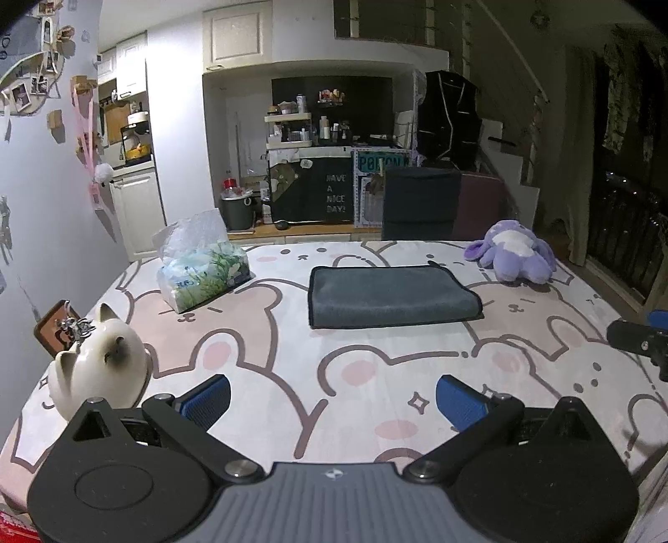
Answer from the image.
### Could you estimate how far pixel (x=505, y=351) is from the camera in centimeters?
43.6

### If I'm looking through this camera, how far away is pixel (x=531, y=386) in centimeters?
37.2

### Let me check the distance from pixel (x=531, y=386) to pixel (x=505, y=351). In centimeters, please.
7.9

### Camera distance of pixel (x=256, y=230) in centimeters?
228.3

